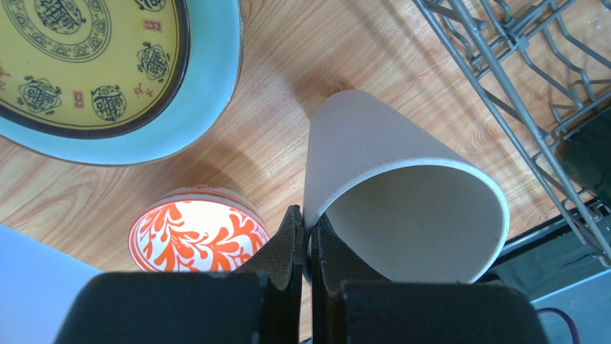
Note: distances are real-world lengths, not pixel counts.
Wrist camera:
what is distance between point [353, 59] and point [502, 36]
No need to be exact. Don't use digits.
eleven centimetres

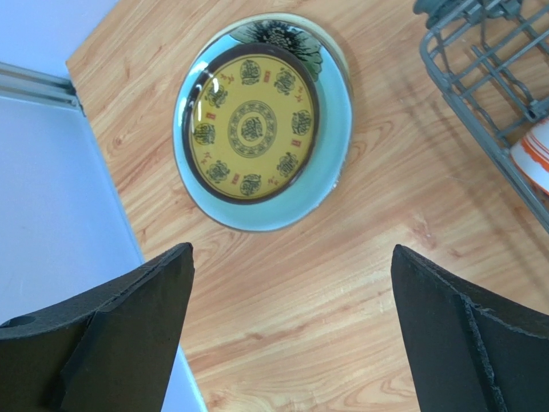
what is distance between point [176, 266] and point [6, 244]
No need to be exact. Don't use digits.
forty centimetres

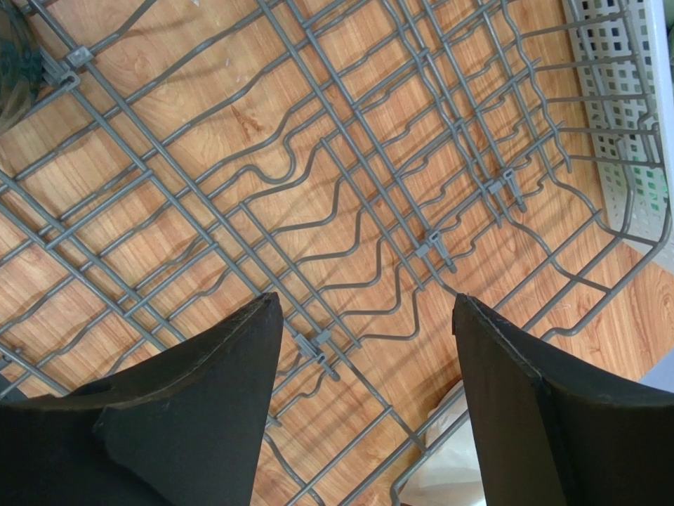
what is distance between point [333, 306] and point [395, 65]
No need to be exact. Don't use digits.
eighteen centimetres

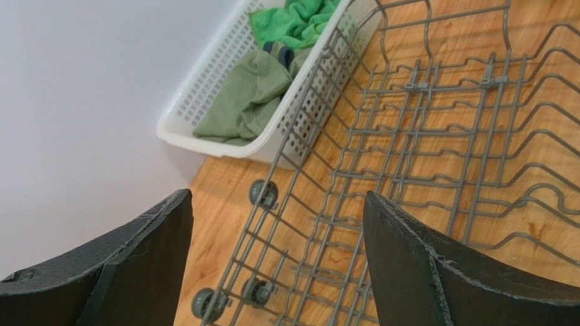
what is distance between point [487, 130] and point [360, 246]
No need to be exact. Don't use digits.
seventeen centimetres

